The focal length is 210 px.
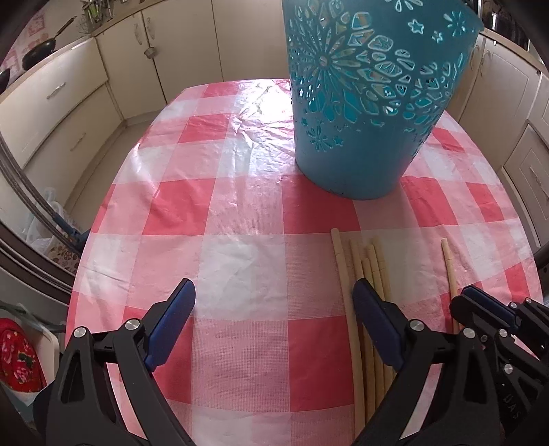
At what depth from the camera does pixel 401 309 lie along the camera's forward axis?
109 mm

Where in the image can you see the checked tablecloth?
(220, 213)

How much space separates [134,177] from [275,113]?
17.5 cm

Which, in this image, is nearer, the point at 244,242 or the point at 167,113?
the point at 244,242

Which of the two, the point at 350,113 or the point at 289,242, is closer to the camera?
the point at 350,113

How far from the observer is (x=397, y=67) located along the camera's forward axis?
0.206 feet

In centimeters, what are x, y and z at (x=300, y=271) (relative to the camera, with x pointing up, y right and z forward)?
(-3.0, 1.7, 12.8)

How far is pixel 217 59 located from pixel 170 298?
3.702ft

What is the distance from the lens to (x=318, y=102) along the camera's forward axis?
107 mm

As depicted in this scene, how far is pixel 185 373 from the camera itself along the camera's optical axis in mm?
92

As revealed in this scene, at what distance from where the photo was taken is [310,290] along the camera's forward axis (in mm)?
121

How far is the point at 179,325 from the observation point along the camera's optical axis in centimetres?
8.9

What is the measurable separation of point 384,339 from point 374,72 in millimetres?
119

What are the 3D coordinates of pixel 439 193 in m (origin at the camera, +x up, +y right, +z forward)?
(0.029, 0.164, 0.159)

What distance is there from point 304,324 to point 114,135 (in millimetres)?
1502

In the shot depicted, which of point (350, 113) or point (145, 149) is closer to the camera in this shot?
point (350, 113)

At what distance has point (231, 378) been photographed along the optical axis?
0.303 ft

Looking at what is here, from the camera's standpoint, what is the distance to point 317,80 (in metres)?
0.095
